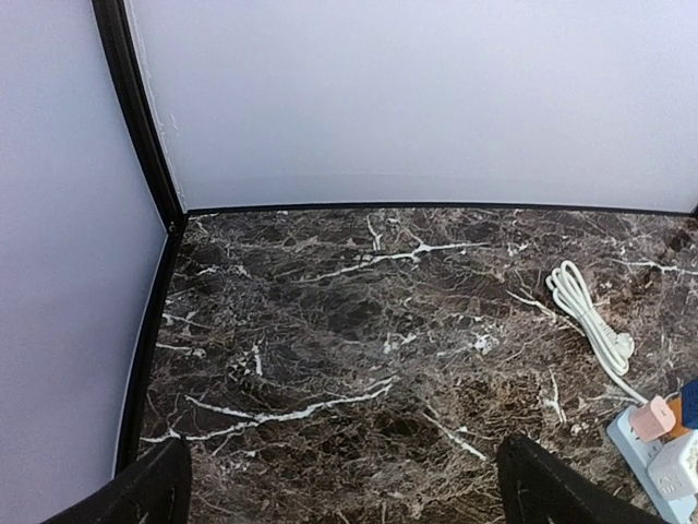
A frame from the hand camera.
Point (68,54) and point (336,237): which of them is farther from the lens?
point (336,237)

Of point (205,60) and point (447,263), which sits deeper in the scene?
point (447,263)

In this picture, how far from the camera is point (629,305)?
458 mm

